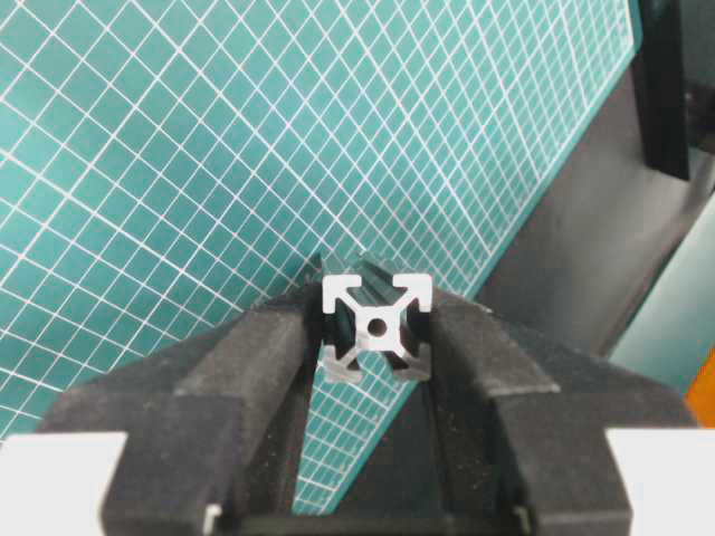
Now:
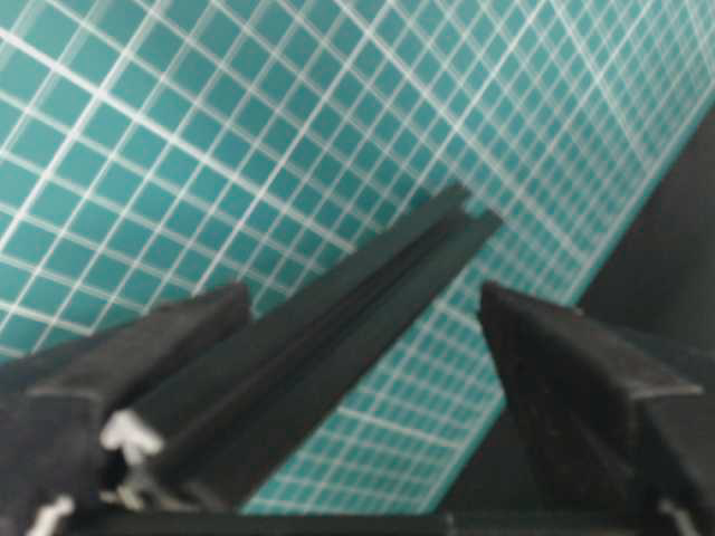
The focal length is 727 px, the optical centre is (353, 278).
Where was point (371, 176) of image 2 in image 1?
[262, 260]
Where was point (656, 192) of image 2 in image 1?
[497, 268]
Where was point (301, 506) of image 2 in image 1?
out of view
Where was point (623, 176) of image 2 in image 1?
[470, 256]
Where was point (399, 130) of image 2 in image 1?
[286, 223]
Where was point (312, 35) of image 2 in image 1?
[219, 151]
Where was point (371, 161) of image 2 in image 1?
[263, 248]
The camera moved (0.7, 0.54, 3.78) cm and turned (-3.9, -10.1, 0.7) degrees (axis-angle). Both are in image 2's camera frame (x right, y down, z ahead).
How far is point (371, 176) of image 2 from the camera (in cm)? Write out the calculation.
Same point in image 1: (262, 260)
Lens distortion: small
With the camera's turn undone = (262, 260) rotated by (3.9, 10.1, -0.7) degrees = (390, 211)
Parallax in y = 211 - 176 = 35 px
Pixels from centre = 211 - 278 = -67 px
Depth = (focal length * move down - pixels from centre * move ahead) / parallax = (727 * 0.54 - (-67) * 3.78) / 35 = (392.58 - (-253.26)) / 35 = 645.84 / 35 = 18.5 cm
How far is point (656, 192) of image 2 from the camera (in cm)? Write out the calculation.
Same point in image 1: (497, 268)
Lens distortion: small
With the camera's turn undone = (497, 268) rotated by (3.9, 10.1, -0.7) degrees = (637, 214)
Parallax in y = 214 - 192 = 22 px
Pixels from centre = 214 - 278 = -64 px
Depth = (focal length * move down - pixels from centre * move ahead) / parallax = (727 * 0.54 - (-64) * 3.78) / 22 = (392.58 - (-241.92)) / 22 = 634.5 / 22 = 28.8 cm
